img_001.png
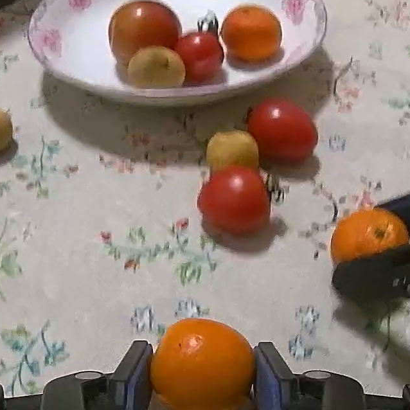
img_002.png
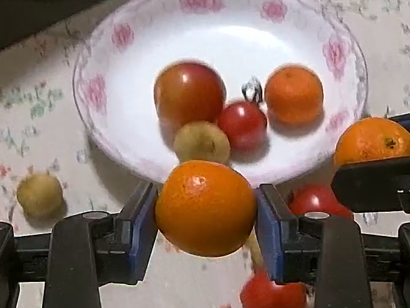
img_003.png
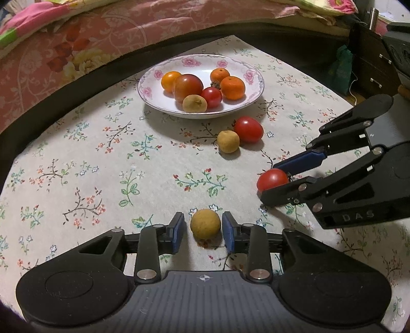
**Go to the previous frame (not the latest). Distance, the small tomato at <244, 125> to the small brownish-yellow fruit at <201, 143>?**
Approximately 2.8 centimetres.

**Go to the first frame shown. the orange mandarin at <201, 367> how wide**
3.3 centimetres wide.

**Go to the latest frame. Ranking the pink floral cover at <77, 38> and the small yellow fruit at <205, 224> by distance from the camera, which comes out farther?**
The pink floral cover is farther.

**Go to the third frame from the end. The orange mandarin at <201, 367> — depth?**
13.6 centimetres from the camera.

